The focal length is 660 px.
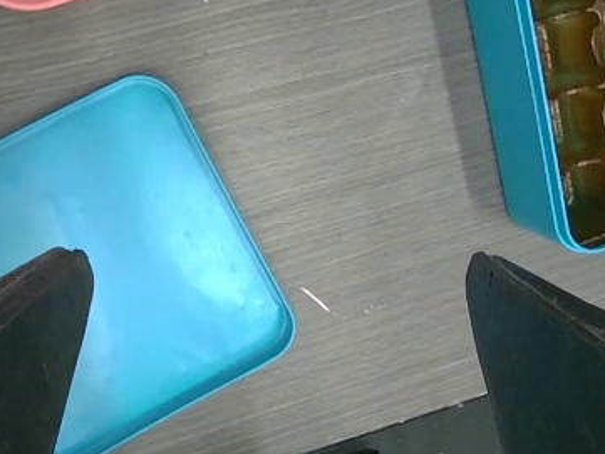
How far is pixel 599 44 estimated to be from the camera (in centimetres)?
35.9

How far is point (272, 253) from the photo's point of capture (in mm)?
393

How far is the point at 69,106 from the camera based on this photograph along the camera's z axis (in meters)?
0.341

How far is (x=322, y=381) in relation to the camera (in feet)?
1.380

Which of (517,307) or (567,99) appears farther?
(567,99)

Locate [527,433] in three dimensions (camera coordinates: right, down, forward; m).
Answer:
(0.038, 0.035, 0.115)

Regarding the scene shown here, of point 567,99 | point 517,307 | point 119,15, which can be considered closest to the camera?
point 517,307

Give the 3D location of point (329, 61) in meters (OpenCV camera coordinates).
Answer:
(0.015, -0.095, 0.372)

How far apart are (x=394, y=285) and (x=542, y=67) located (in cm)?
15.7

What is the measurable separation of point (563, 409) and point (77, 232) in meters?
0.310

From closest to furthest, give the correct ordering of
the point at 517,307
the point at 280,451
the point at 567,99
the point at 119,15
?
the point at 517,307
the point at 119,15
the point at 567,99
the point at 280,451

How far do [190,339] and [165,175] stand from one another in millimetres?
99

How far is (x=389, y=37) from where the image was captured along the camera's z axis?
0.376 meters

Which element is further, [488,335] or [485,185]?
[485,185]

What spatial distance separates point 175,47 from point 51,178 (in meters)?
0.097

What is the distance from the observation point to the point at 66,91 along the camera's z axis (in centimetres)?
34.3

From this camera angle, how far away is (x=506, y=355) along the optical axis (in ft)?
0.409

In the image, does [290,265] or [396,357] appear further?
[396,357]

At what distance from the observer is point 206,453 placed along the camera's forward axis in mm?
415

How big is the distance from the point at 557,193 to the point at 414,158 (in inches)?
3.29

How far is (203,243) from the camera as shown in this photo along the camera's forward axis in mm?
380

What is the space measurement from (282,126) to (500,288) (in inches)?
10.28

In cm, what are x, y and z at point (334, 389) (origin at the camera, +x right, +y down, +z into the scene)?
(2.0, 10.2, 42.4)
